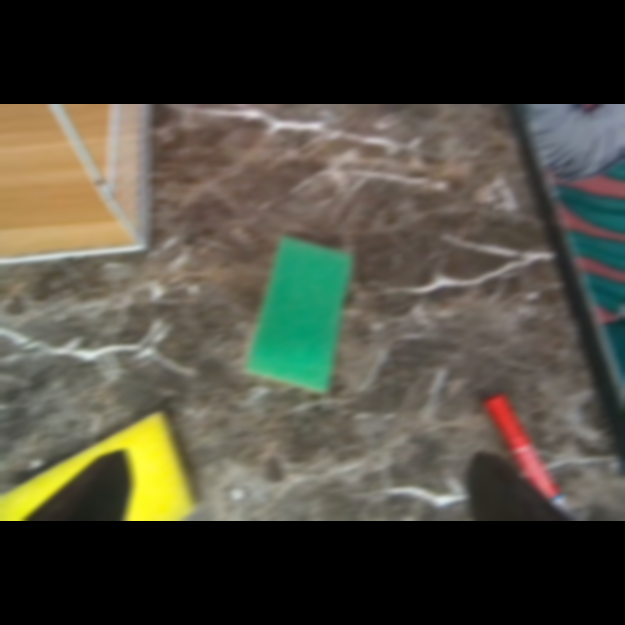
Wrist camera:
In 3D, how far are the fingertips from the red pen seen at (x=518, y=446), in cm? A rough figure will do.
27
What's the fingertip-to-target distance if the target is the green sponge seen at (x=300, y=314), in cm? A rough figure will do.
20
